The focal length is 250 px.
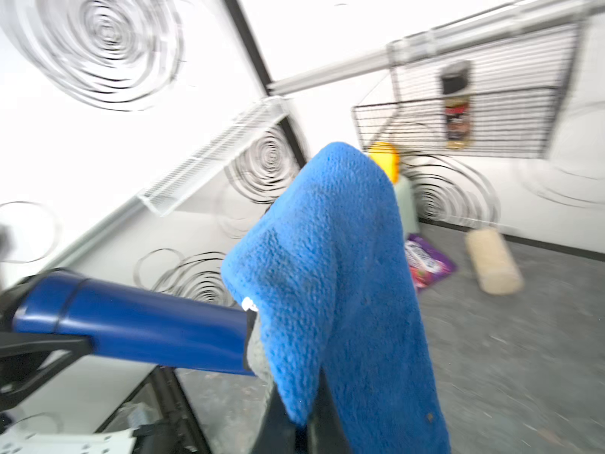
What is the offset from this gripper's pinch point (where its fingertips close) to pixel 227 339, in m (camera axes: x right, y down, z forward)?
(-0.076, 0.056, 0.161)

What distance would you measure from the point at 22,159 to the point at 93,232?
0.173m

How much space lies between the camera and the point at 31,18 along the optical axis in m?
0.458

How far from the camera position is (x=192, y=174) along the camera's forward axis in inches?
25.16

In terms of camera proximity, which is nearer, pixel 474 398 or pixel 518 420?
pixel 518 420

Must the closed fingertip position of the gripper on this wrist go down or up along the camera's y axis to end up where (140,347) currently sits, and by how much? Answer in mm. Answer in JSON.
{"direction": "down", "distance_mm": 55}

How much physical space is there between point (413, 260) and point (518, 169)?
0.867ft

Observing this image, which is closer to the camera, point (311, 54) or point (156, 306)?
point (156, 306)

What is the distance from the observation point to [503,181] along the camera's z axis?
0.545 m

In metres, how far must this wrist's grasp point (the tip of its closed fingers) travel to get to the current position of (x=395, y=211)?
0.083

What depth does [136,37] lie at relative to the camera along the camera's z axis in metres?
0.566

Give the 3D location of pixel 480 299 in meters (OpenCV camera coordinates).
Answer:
(0.355, 0.135, 0.511)

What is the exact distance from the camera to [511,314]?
0.471 metres

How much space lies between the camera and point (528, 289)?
48.7 cm

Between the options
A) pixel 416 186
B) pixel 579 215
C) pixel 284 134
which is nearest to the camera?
pixel 579 215

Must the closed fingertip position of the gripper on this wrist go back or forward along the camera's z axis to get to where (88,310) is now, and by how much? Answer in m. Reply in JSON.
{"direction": "forward", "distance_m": 0.128}

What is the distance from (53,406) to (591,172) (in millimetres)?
1206

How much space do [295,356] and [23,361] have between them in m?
0.292

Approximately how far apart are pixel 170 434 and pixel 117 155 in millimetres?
551

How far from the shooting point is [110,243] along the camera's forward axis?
1.997ft

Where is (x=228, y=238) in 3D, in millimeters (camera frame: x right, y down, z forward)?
(-239, 33, 815)

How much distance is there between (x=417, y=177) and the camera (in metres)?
0.679

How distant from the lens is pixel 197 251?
756mm

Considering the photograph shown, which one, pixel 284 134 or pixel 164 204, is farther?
pixel 284 134

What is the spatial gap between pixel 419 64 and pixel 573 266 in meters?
0.457

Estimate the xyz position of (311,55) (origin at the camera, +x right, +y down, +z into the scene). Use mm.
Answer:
(22, -402, 634)

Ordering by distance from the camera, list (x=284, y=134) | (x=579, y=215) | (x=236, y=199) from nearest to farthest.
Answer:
(x=579, y=215)
(x=236, y=199)
(x=284, y=134)
